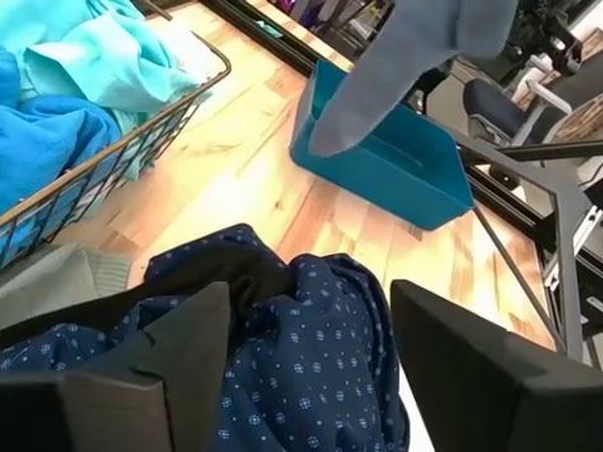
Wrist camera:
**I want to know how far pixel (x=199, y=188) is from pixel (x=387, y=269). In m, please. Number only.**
0.238

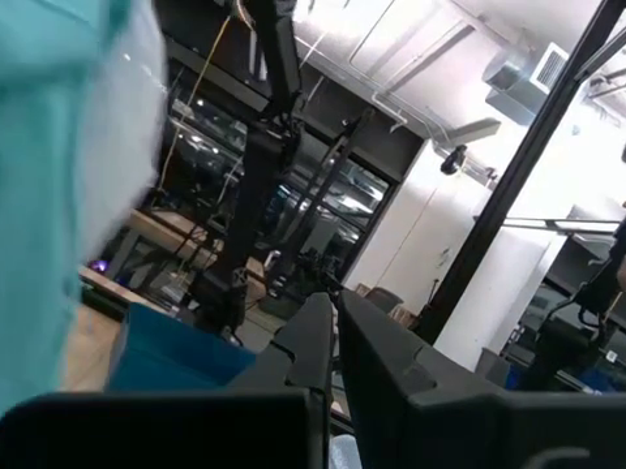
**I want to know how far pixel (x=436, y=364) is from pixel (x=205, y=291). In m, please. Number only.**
0.720

